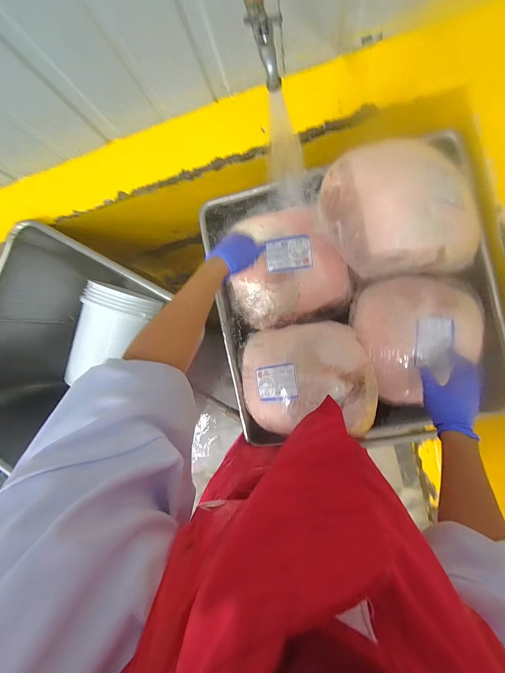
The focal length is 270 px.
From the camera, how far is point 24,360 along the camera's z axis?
1.04 meters

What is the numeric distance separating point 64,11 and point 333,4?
1.601 ft

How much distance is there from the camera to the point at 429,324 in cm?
57.6

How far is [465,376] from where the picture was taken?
47.4 cm

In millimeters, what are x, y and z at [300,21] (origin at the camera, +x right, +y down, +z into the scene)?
(97, -631, 524)

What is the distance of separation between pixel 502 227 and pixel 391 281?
0.27m

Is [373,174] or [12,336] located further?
[12,336]

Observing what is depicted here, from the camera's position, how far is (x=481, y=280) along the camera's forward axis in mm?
593

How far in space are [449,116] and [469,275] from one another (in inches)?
14.46

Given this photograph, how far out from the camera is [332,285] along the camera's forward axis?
648 mm

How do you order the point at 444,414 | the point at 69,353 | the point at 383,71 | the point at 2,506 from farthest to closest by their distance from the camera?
the point at 69,353 > the point at 383,71 > the point at 444,414 > the point at 2,506

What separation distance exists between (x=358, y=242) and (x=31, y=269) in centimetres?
101.4

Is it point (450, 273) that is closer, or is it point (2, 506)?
point (2, 506)

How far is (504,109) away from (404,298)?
1.466 feet

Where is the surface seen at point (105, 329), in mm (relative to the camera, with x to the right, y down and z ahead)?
(-577, -32, 1091)

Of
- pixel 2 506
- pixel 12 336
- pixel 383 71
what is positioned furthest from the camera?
pixel 12 336

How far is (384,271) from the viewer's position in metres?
0.51

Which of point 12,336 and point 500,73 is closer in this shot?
point 500,73

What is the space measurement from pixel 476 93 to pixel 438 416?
694 millimetres

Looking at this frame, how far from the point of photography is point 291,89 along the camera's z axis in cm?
61.1

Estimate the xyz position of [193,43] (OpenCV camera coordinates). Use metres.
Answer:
(-0.114, -0.578, 0.522)

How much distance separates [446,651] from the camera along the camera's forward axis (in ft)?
0.33

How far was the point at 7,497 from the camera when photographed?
19.2 cm
